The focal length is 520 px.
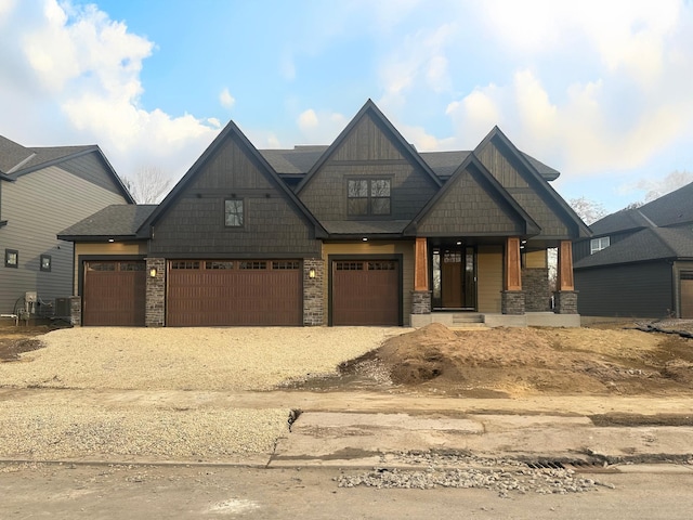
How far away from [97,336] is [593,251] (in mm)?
30469

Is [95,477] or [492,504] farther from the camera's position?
[95,477]

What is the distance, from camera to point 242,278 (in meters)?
18.5

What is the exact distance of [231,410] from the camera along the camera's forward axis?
790cm

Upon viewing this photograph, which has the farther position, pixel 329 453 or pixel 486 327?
pixel 486 327

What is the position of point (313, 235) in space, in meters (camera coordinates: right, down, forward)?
(-1.17, -0.86, 18.20)

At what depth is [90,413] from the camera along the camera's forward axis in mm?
7691

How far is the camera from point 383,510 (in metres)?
4.43

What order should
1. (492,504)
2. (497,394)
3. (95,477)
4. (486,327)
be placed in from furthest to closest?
(486,327), (497,394), (95,477), (492,504)

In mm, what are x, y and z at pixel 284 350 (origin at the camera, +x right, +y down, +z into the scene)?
(-1631, 2368, 13500)

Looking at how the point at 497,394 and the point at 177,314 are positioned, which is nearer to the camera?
the point at 497,394

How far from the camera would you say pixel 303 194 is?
776 inches

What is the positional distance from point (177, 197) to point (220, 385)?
34.4ft

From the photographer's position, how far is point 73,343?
578 inches

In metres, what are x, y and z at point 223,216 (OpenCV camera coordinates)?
(-4.43, -1.58, 18.56)

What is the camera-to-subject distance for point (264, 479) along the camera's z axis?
17.2 feet

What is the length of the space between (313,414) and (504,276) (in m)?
12.3

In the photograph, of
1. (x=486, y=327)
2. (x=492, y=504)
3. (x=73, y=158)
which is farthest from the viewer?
(x=73, y=158)

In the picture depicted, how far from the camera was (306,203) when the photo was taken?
64.4ft

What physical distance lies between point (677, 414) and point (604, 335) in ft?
24.2

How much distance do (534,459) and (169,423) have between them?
15.4 feet

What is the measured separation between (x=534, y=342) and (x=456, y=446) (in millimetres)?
7070

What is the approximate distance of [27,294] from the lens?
22.4 m
